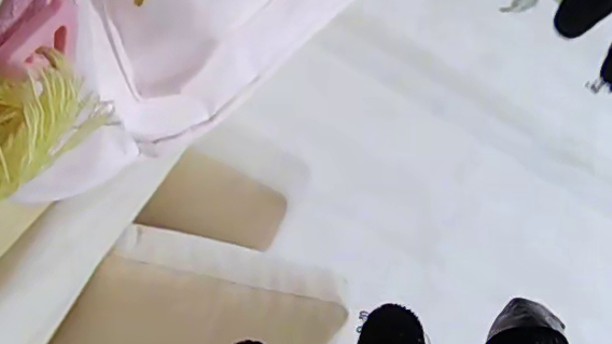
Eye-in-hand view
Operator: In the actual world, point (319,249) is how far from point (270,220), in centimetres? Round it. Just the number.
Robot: 6
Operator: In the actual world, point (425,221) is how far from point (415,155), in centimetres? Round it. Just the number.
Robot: 8
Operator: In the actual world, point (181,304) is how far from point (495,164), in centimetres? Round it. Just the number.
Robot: 39
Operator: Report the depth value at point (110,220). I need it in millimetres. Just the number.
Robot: 537
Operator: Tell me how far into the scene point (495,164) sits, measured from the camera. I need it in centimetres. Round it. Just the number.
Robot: 68
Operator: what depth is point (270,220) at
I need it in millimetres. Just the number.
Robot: 579
